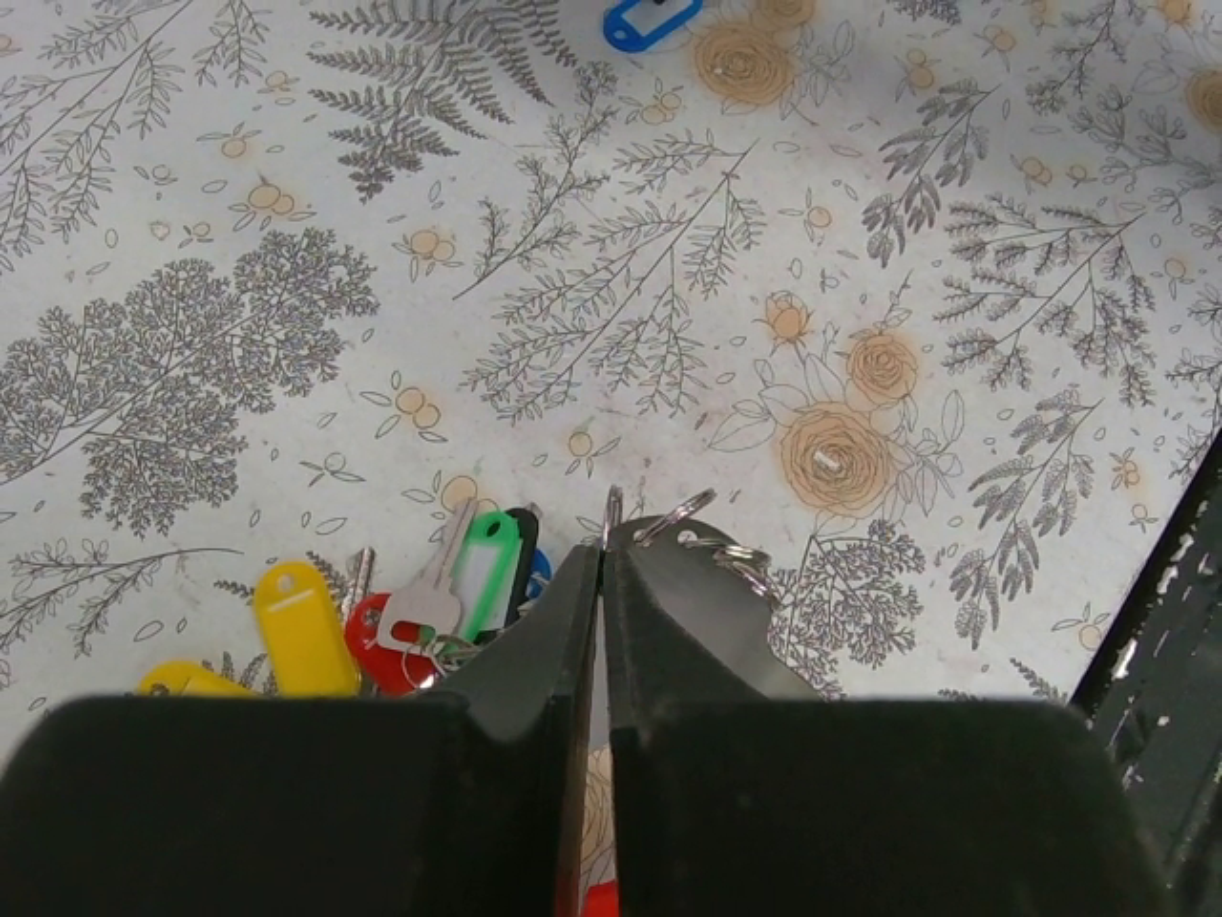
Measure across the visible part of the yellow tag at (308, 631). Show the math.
Actual size ≈ 2.1 cm
Edges: (267, 645), (338, 622)
Apparent size = √((338 − 267)² + (645 − 622)²) = 75 px
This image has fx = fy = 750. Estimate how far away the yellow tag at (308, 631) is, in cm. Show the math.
Distance = focal length × actual size ÷ apparent size = 750 × 2.1 ÷ 75 = 21.0 cm
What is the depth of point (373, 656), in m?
0.22
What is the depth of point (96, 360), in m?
0.24
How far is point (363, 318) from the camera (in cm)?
25.4
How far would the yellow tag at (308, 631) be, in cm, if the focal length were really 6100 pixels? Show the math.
Distance = focal length × actual size ÷ apparent size = 6100 × 2.1 ÷ 75 = 170.8 cm
